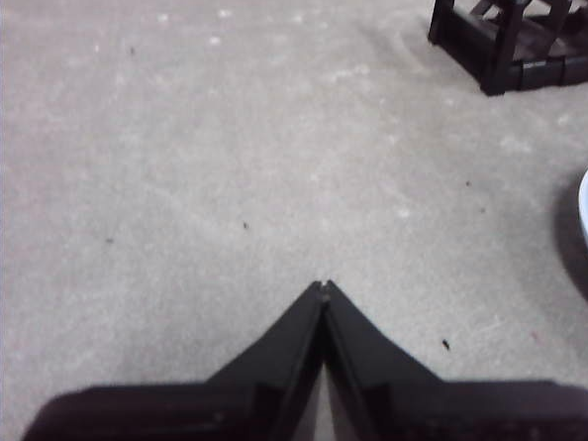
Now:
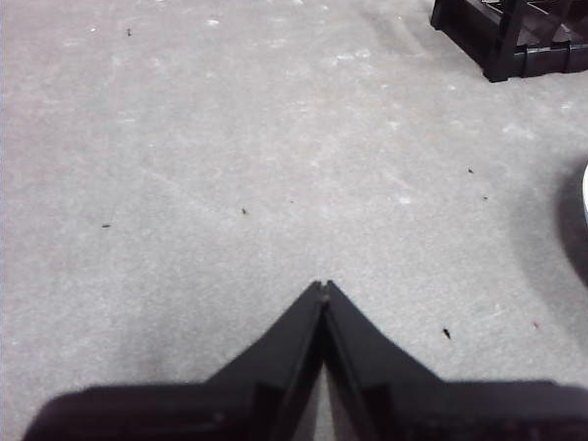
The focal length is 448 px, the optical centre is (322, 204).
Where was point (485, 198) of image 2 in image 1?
[483, 211]
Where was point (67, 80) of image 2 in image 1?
[72, 98]
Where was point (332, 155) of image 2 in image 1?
[331, 169]
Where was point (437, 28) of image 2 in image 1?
[434, 43]
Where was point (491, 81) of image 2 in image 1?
[488, 95]
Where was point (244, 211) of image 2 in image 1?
[245, 225]
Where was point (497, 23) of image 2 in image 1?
[493, 38]
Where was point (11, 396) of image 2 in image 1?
[16, 410]
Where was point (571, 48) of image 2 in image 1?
[566, 62]
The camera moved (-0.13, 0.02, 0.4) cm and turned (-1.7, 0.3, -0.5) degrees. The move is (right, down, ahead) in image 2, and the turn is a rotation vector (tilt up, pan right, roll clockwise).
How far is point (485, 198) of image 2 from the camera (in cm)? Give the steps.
Same point in image 1: (483, 211)
Lens distortion: small
Without the rotation = (483, 211) rotated by (1.7, -0.3, 0.5) degrees = (480, 199)
Disparity in x = 480 - 485 = -5 px, too small to triangulate
Estimated depth ≈ 27.2 cm
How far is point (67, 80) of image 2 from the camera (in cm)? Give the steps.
Same point in image 1: (72, 98)
Lens distortion: small
Without the rotation = (72, 98) rotated by (1.7, -0.3, 0.5) degrees = (68, 81)
Disparity in x = 68 - 67 = 1 px, too small to triangulate
Estimated depth ≈ 34.6 cm
